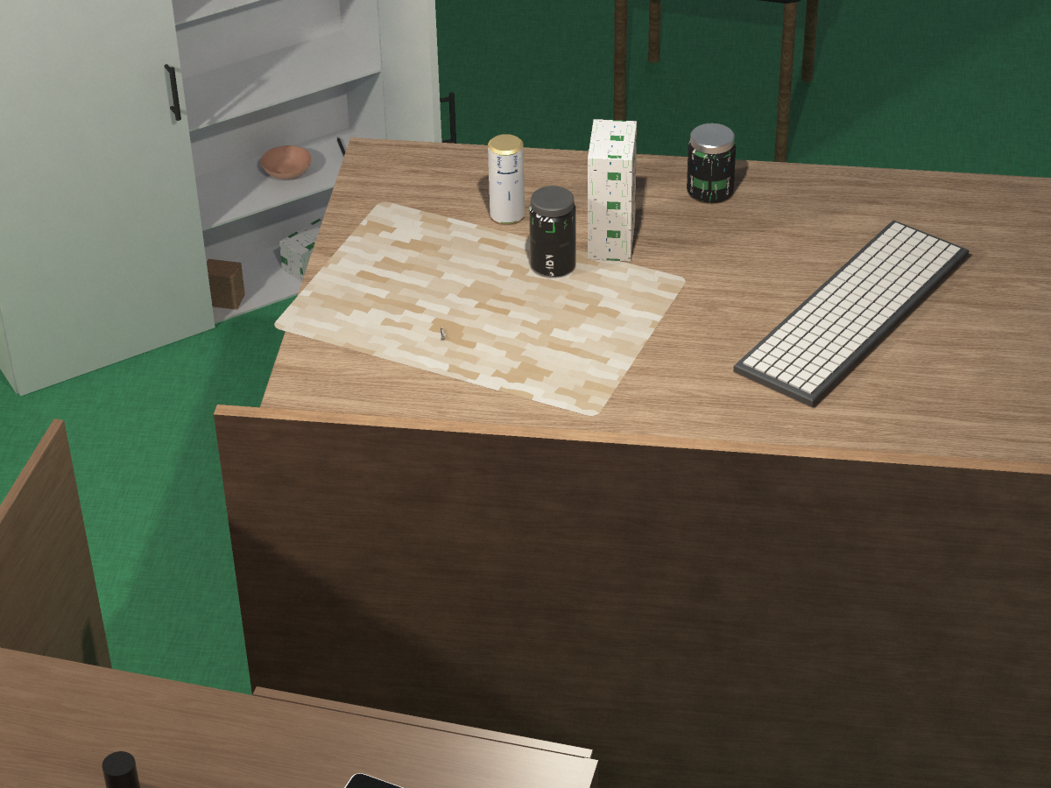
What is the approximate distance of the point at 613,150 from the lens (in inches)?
129.34

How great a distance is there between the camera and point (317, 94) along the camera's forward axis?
4842 millimetres

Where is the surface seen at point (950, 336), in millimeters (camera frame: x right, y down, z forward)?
(605, -82, 3234)

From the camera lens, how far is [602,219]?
10.954 feet

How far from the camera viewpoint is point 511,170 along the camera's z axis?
3.395 m

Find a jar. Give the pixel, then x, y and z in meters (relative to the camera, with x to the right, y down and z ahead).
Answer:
[553, 231], at (0.040, -0.236, 3.299)

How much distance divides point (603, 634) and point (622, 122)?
30.28 inches

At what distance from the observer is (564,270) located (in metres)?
3.350

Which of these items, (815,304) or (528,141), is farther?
(528,141)

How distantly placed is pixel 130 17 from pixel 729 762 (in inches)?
75.32

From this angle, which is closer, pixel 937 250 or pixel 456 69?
pixel 937 250

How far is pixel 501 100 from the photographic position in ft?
17.931

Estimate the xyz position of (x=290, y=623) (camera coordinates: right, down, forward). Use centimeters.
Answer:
(-32.7, 32.0, 316.1)

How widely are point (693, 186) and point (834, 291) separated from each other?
0.320 metres

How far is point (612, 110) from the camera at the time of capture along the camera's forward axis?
17.788 ft

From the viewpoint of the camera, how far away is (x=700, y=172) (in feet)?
11.350

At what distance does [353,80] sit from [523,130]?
0.653 metres

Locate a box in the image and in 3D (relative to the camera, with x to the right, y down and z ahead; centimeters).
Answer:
(611,190), at (12.5, -29.6, 330.4)

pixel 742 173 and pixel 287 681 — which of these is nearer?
pixel 287 681
